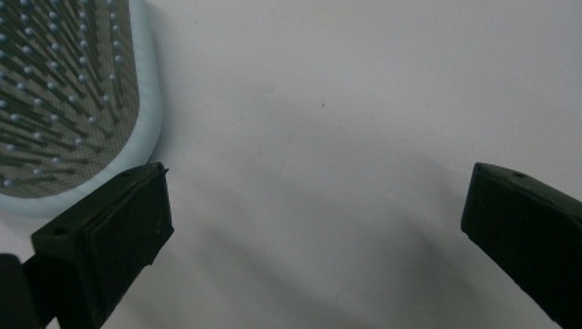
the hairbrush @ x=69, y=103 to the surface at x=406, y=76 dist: 14.1cm
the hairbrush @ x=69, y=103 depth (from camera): 11.2cm
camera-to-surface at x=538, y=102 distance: 13.2cm
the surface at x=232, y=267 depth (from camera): 10.7cm
